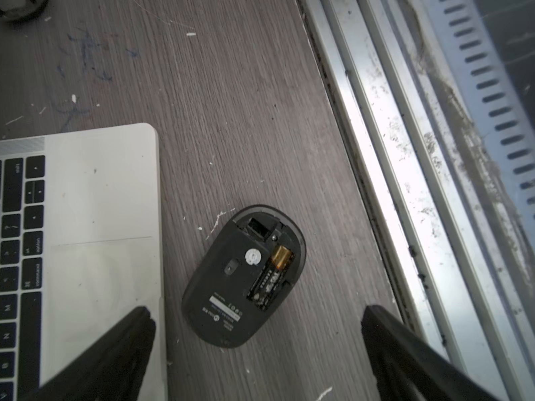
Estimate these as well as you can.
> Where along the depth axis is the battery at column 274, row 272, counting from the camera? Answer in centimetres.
14.7 cm
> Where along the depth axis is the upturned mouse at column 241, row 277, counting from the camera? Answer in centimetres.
14.6 cm
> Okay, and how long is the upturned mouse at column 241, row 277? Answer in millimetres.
95 mm
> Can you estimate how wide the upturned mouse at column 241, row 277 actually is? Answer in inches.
2.3 in
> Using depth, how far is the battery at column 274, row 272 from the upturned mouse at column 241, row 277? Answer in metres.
0.022 m
